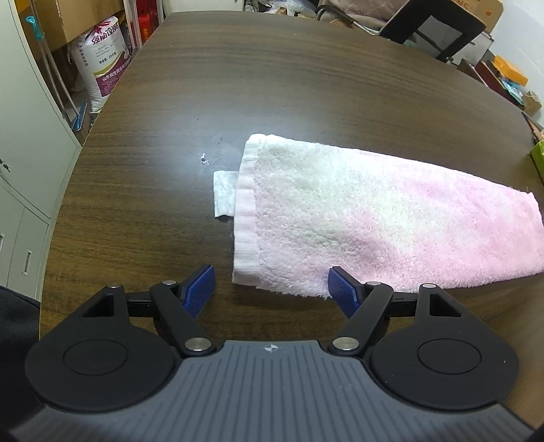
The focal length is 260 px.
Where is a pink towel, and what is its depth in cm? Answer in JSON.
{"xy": [374, 217], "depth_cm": 19.5}
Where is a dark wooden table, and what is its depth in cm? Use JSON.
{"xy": [237, 85], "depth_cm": 25.1}
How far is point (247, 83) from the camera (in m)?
0.254
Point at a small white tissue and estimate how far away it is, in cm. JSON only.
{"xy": [224, 197], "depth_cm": 18.9}
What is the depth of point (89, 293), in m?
0.142
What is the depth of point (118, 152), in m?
0.197
